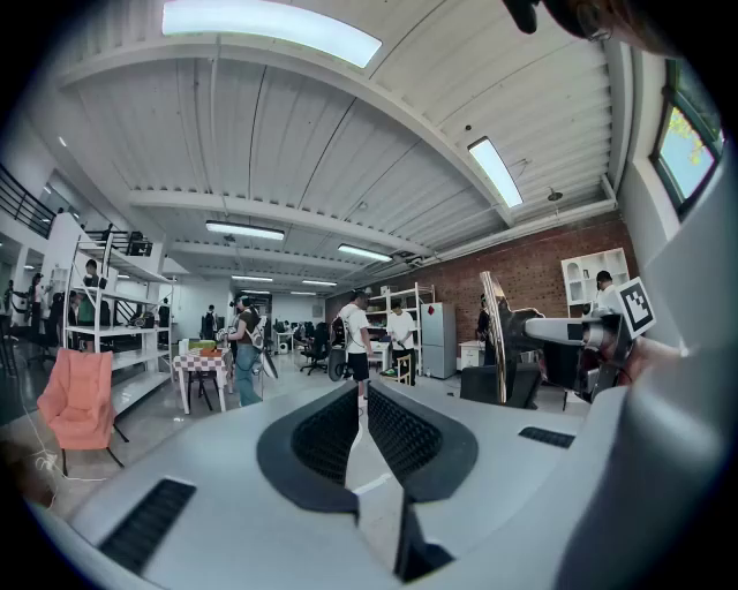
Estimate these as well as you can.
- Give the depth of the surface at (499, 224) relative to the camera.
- 2670 millimeters
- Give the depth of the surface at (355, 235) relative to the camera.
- 2855 millimeters
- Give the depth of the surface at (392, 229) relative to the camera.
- 3108 millimeters
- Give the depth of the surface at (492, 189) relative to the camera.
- 1715 millimeters
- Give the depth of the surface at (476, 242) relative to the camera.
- 2833 millimeters
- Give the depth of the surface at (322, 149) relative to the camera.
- 1406 millimeters
